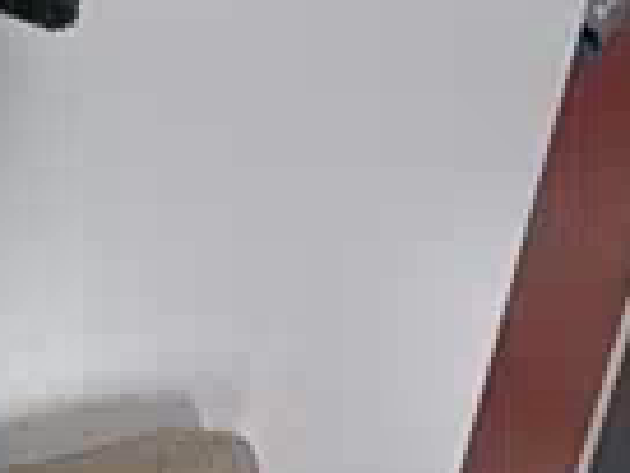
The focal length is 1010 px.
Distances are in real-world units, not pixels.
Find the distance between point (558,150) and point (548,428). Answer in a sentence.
In the real scene, point (558,150) and point (548,428) are separated by 87.8 cm, point to point.
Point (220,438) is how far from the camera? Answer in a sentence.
The estimated depth of point (220,438) from the camera is 35.9 cm.
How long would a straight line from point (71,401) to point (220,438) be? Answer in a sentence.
The real-world distance between point (71,401) and point (220,438) is approximately 6.0 cm.
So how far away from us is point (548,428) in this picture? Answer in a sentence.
The camera depth at point (548,428) is 273.7 cm.
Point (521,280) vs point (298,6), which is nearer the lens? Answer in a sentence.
Of point (521,280) and point (298,6), the shallower in depth is point (298,6).
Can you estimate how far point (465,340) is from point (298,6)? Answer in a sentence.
The distance of point (298,6) from point (465,340) is about 21.0 cm.
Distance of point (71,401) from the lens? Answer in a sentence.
Looking through the camera, point (71,401) is about 31.9 cm away.
